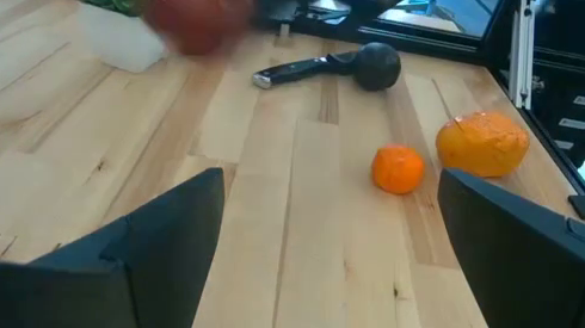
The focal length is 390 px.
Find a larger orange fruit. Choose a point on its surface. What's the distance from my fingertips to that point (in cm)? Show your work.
Where the fingertips would meet: pixel (339, 185), depth ≈ 11.0 cm
Larger orange fruit: pixel (482, 142), depth ≈ 33.3 cm
Forward = object depth - fingertip depth = 33.3 - 11.0 = 22.3 cm
Right of the fingertips ≈ 14.5 cm
Down from the fingertips ≈ 0.2 cm
Straight-line distance = sqrt(forward^2 + right^2 + down^2) = sqrt(22.3^2 + 14.5^2 + 0.2^2) = 26.6 cm
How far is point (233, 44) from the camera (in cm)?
50.7
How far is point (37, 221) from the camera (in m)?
0.25
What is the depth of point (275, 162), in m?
0.34
